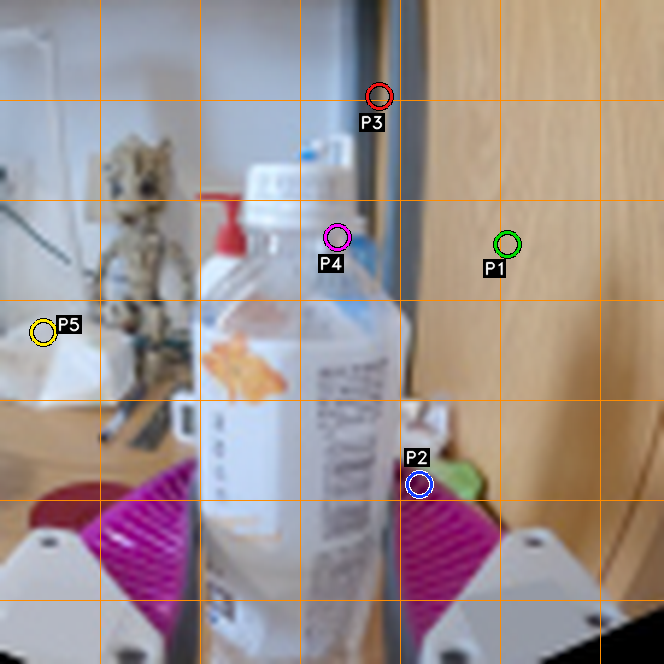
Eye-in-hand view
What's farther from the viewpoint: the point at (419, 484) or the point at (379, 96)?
The point at (379, 96), I'd say.
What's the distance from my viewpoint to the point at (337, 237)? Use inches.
Close to 4.9 inches.
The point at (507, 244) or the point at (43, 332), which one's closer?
the point at (507, 244)
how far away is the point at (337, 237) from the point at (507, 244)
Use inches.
It comes to 9.0 inches.
